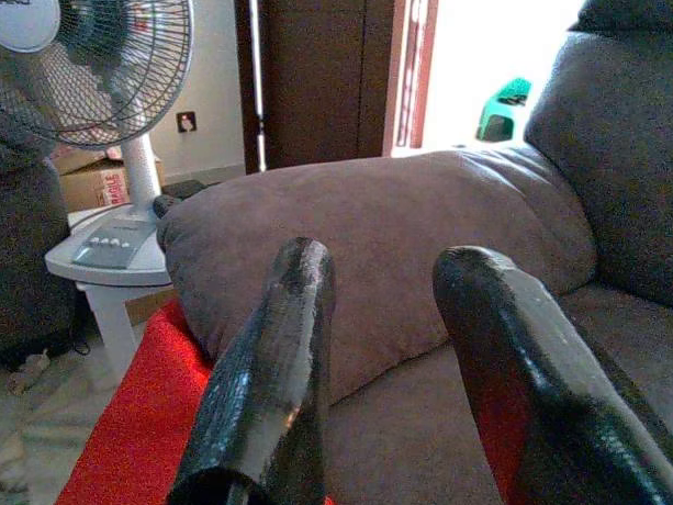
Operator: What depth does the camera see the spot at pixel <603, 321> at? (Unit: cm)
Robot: 52.2 centimetres
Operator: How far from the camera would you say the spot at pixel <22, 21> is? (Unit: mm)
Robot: 501 millimetres
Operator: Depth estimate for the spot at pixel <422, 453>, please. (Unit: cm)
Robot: 35.9 centimetres
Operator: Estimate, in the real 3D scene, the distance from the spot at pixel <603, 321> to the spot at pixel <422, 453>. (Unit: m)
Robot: 0.305 metres
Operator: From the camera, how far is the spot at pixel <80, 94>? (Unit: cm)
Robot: 59.9 centimetres
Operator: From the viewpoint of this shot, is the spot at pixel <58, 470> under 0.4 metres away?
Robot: no
